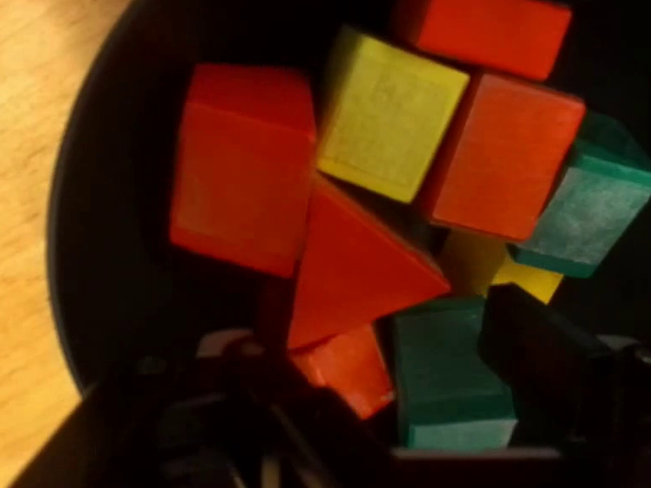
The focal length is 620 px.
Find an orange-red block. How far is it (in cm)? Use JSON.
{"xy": [507, 155], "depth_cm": 14.3}
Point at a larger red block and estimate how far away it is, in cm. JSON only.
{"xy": [246, 178], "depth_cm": 14.1}
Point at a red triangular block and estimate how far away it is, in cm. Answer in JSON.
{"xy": [360, 267], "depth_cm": 15.1}
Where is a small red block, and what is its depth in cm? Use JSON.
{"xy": [347, 367], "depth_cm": 16.5}
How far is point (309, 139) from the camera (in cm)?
13.6
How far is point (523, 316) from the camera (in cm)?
14.6
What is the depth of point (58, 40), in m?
0.174
